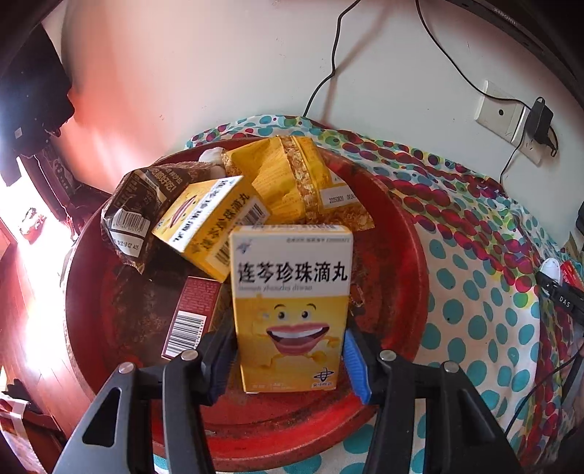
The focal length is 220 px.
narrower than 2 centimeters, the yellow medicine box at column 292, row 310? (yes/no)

No.

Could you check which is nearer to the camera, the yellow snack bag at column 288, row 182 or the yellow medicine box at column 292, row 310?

The yellow medicine box.

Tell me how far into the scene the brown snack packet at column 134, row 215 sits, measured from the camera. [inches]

Approximately 5.8 inches.

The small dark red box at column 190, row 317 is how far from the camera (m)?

Approximately 0.131 meters.

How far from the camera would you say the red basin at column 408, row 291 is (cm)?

Approximately 15.0 centimeters.

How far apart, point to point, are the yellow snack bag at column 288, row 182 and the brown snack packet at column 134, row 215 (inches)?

Approximately 4.9 inches.

